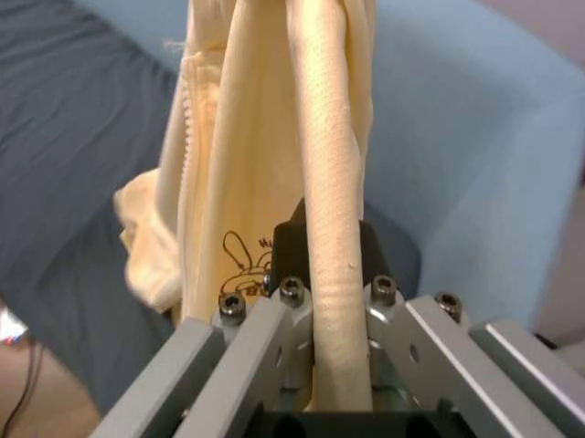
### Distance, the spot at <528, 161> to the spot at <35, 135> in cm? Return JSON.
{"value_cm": 101.7}

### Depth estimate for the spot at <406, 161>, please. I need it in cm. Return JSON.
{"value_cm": 67.0}

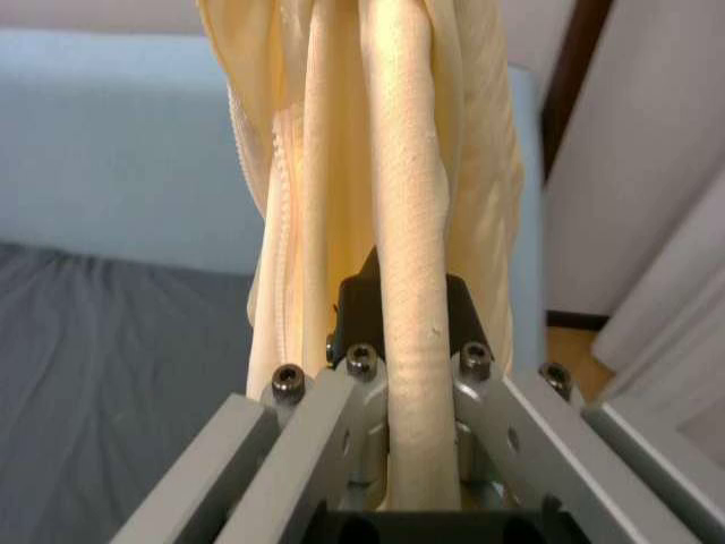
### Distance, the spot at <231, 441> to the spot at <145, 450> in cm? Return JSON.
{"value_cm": 68.4}

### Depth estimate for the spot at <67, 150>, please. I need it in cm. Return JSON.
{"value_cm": 74.3}

